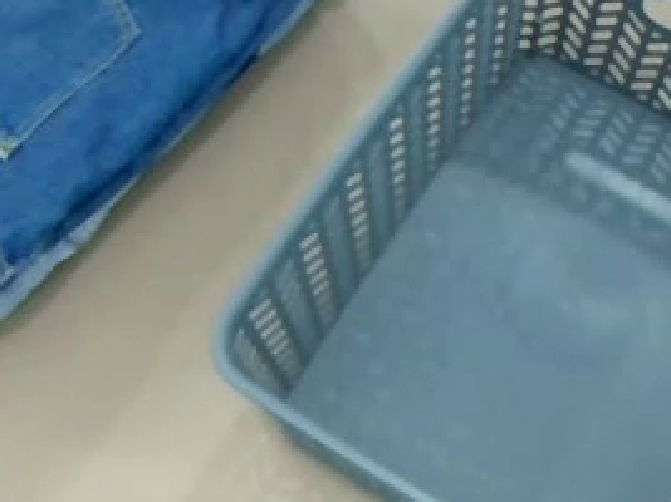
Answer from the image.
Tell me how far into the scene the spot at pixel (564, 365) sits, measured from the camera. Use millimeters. I'd estimate 466 millimeters.
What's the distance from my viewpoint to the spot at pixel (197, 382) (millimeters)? The depth is 479 millimeters.
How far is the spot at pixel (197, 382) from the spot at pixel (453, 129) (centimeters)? About 19.5 centimeters, straight-line.
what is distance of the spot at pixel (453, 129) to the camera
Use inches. Somewhere near 19.7 inches.
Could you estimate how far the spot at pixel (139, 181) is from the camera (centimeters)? Roughly 53.1 centimeters from the viewpoint.
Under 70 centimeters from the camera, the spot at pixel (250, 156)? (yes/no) yes
